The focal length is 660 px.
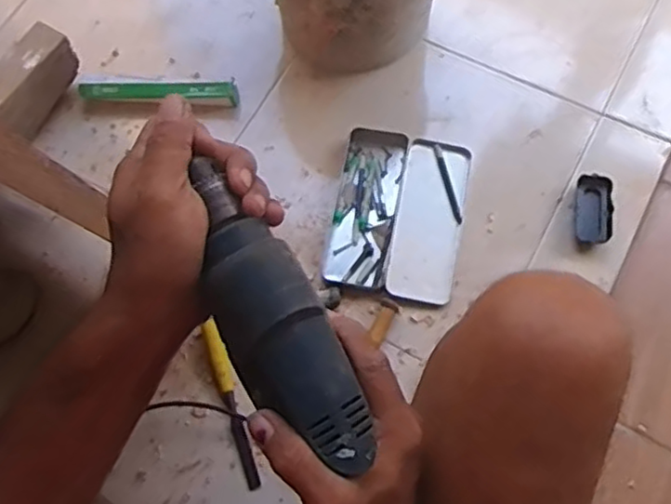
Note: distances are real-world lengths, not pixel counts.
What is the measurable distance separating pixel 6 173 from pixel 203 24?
785 millimetres

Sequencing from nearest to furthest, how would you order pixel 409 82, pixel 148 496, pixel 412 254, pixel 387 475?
1. pixel 387 475
2. pixel 148 496
3. pixel 412 254
4. pixel 409 82

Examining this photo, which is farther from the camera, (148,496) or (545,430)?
(148,496)

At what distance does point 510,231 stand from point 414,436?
64.4 cm

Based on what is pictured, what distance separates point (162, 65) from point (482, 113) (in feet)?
1.829

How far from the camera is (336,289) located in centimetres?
96.1

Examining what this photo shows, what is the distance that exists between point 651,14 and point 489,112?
0.349 m

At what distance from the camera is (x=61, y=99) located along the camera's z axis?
1.106 m

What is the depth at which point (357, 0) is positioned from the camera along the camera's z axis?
0.959 meters

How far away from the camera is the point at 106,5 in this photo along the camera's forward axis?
46.69 inches

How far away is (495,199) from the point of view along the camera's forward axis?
101.0 cm

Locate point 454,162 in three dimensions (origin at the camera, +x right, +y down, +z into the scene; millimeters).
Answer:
(188, -141, 1034)

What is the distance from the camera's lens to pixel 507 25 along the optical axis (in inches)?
44.26

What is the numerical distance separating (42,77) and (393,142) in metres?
0.567

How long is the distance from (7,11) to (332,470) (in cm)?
116.4

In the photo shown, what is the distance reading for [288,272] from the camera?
382 millimetres

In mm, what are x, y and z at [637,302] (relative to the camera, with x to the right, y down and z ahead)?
(447, 75, 976)

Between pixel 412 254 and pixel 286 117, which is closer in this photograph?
pixel 412 254

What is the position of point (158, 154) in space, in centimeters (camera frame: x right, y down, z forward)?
(-10.2, -5.6, 37.9)

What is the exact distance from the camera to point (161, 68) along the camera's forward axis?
1143 millimetres

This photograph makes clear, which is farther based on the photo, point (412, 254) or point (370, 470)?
point (412, 254)

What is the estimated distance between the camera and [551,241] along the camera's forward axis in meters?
0.974

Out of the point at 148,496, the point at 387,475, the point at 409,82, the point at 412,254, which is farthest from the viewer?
the point at 409,82
